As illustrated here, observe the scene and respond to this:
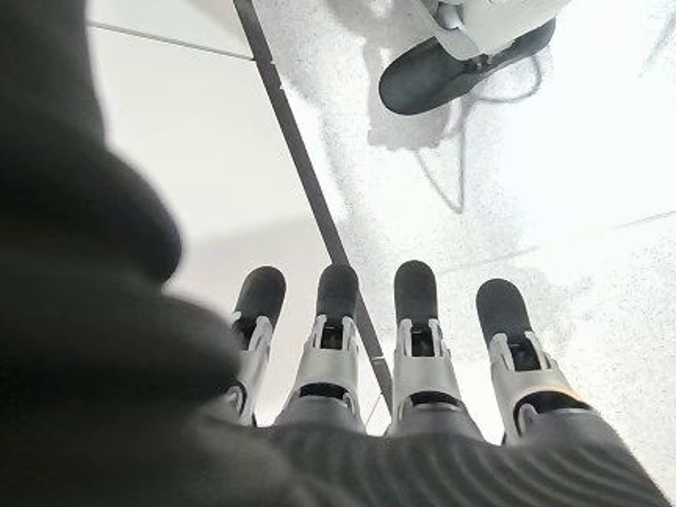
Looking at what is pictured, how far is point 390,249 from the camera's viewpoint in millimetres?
601

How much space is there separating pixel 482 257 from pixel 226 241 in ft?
1.095

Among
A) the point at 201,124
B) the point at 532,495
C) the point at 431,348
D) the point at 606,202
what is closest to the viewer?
the point at 532,495

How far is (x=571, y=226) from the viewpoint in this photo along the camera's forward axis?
53.6 cm

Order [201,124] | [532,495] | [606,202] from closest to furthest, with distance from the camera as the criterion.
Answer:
[532,495], [201,124], [606,202]

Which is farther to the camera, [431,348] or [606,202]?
[606,202]

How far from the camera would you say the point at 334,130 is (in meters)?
0.587

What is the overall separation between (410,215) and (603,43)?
262mm

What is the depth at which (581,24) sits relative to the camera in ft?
1.618

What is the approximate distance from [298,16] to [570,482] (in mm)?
591

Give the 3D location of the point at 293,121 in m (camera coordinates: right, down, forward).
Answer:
(-0.055, -0.161, 0.588)

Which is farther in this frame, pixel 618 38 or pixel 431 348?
pixel 618 38

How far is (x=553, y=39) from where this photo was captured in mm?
504

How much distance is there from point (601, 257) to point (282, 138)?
386 mm

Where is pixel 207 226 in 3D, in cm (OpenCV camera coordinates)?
(-9.9, -2.0, 35.6)

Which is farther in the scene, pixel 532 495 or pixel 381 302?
pixel 381 302

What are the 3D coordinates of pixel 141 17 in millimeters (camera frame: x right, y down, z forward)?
(-147, -175, 362)

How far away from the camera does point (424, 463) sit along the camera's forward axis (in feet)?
0.212

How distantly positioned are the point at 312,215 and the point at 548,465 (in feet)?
1.585

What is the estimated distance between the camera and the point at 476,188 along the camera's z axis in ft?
1.832

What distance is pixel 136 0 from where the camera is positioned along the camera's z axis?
1.185 ft

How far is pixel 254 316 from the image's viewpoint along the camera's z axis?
0.380 feet

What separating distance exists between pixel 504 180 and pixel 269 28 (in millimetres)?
330
